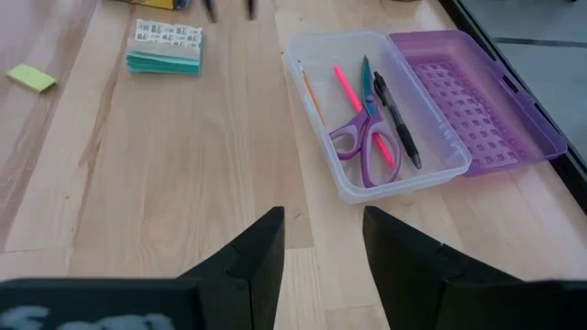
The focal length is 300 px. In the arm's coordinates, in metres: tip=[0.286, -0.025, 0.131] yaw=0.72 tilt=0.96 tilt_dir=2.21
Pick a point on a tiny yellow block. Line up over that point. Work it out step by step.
Tiny yellow block: at (23, 74)
Where the gripper would land: (286, 295)
Error right in the image: about -0.273 m
Error up in the image: about 0.197 m
Image right, in the arm's axes = (cos(yaw), sin(yaw)) = (cos(0.72), sin(0.72)) = (0.752, 0.659)
Image up, in the arm's axes = (-sin(yaw), cos(yaw)) = (-0.659, 0.752)
Move = error right * image right + error up * image up = -0.273 * (0.752, 0.659) + 0.197 * (-0.659, 0.752) = (-0.335, -0.032) m
New position = tip + move = (0.286, -0.025) + (-0.335, -0.032) = (-0.049, -0.057) m
Distance to move = sqrt((-0.335)^2 + (-0.032)^2) = 0.337 m
Lined up before the move (within 0.02 m)? 0.337 >= 0.02, so no
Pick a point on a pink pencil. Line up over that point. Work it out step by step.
Pink pencil: at (339, 73)
Where the gripper would land: (286, 295)
Error right in the image: about 0.059 m
Error up in the image: about 0.251 m
Image right, in the arm's axes = (cos(yaw), sin(yaw)) = (cos(0.72), sin(0.72)) = (0.752, 0.659)
Image up, in the arm's axes = (-sin(yaw), cos(yaw)) = (-0.659, 0.752)
Move = error right * image right + error up * image up = 0.059 * (0.752, 0.659) + 0.251 * (-0.659, 0.752) = (-0.121, 0.228) m
New position = tip + move = (0.286, -0.025) + (-0.121, 0.228) = (0.165, 0.203) m
Distance to move = sqrt((-0.121)^2 + 0.228^2) = 0.258 m
Lined up before the move (within 0.02 m)? 0.258 >= 0.02, so no
